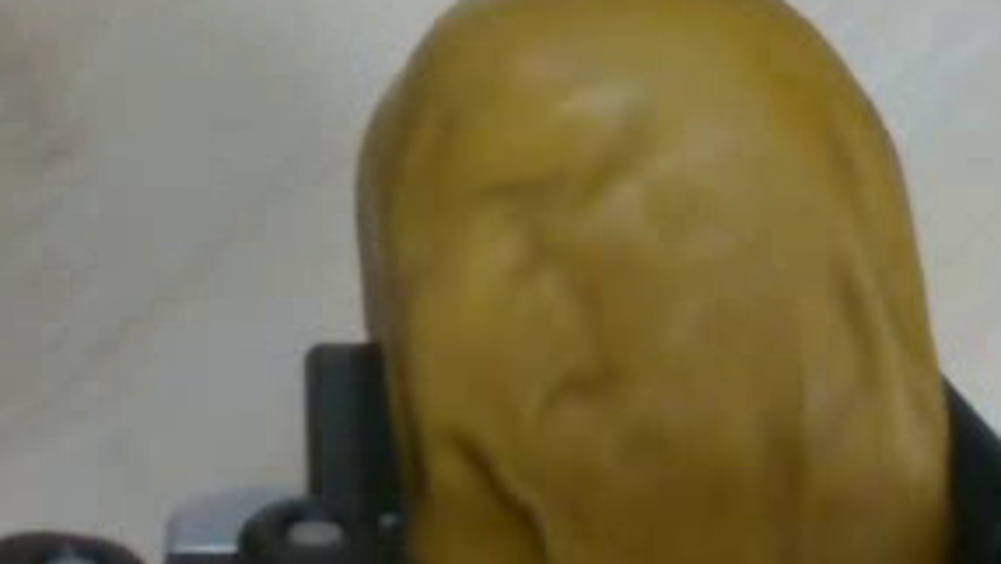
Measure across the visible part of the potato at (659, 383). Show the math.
Actual size ≈ 4.0 cm
Edges: (394, 417), (936, 349)
Size in pixels = √((936 - 394)² + (417 - 349)²) = 546 px
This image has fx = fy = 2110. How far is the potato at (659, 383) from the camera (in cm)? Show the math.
Distance from the camera = focal length × actual size / size in pixels = 2110 × 4.0 / 546 = 15.5 cm
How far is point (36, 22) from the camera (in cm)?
28.8
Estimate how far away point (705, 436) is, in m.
0.151
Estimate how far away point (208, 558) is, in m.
0.146
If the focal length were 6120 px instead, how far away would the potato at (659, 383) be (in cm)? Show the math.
Distance from the camera = focal length × actual size / size in pixels = 6120 × 4.0 / 546 = 44.8 cm
